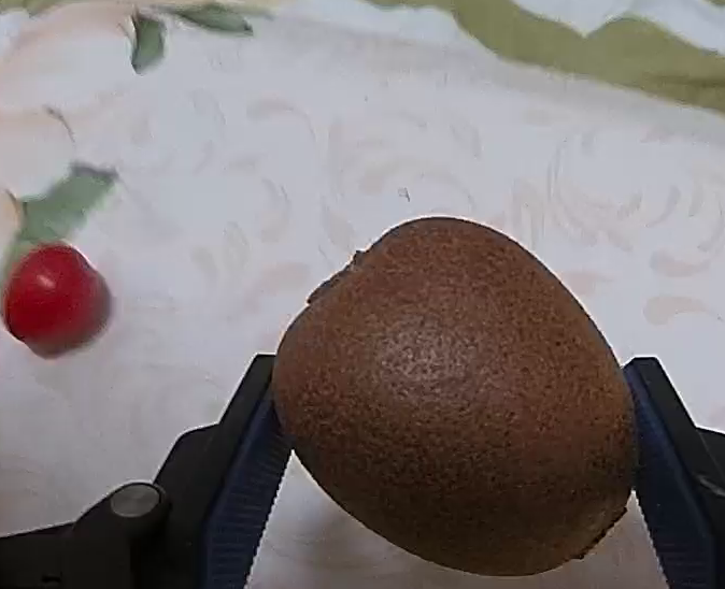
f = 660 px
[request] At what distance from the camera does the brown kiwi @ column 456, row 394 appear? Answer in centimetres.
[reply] Approx. 9.1cm
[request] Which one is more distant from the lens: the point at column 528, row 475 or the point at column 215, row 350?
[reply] The point at column 215, row 350
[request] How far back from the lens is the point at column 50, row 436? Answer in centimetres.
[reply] Approx. 19.2cm
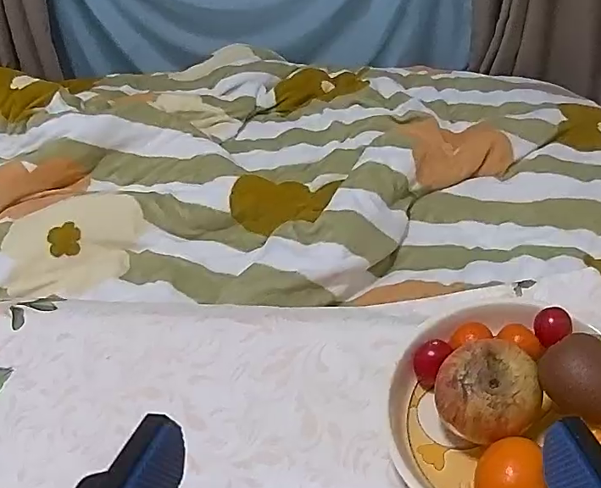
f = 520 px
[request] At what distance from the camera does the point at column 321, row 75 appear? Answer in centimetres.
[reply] Approx. 126.0cm
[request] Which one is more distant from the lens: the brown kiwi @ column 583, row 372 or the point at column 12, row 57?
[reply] The point at column 12, row 57
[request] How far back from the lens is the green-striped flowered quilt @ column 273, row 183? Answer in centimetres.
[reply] Approx. 86.3cm
